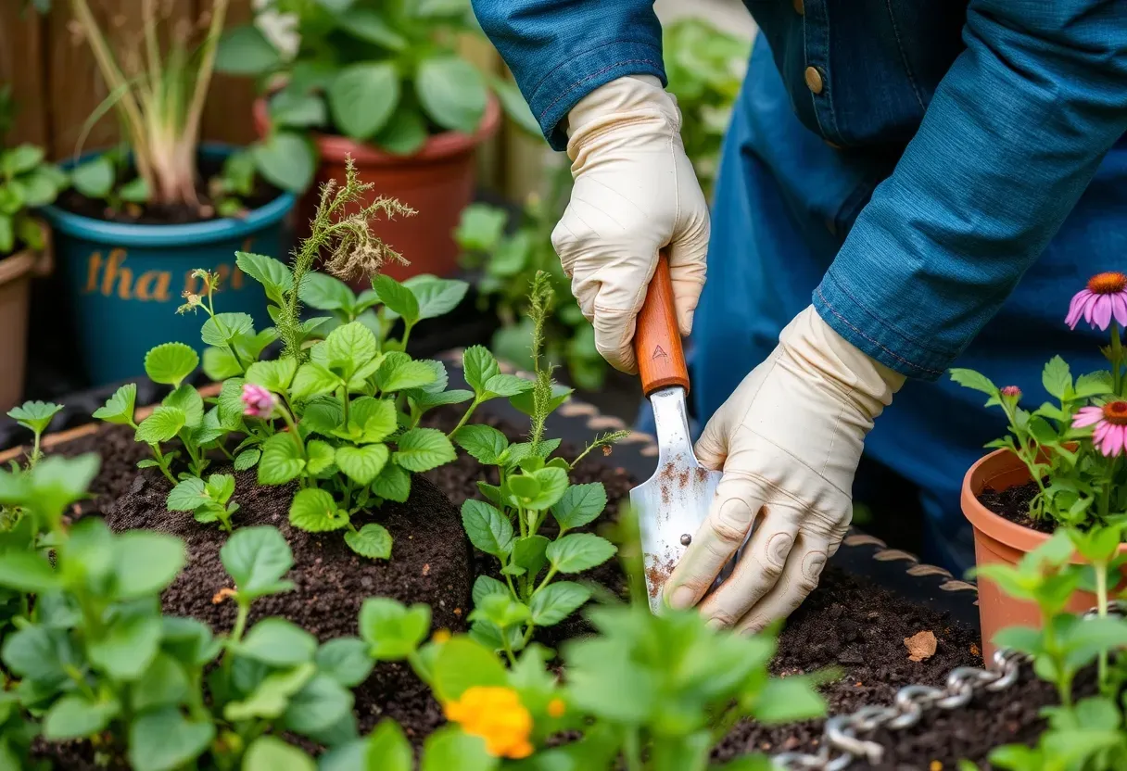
**Out of the teal ceramic planter at x=156, y=279 and the garden trowel at x=674, y=443, which is closer in?**
The garden trowel, it seems.

**How much farther into the scene does the terracotta pot at x=406, y=183 lie than the denim cuff at x=876, y=331?**
Around 70 centimeters, I think.

**Depth to the white gardening glove at x=782, y=475, please.**
Roughly 118 centimeters from the viewpoint.

